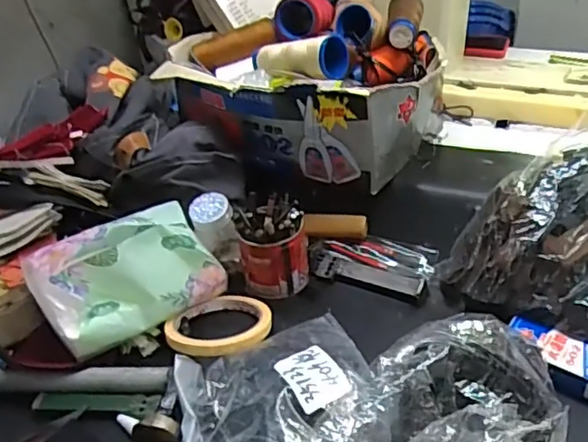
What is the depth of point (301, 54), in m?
0.578
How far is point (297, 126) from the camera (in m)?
0.597
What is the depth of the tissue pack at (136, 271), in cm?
53.4
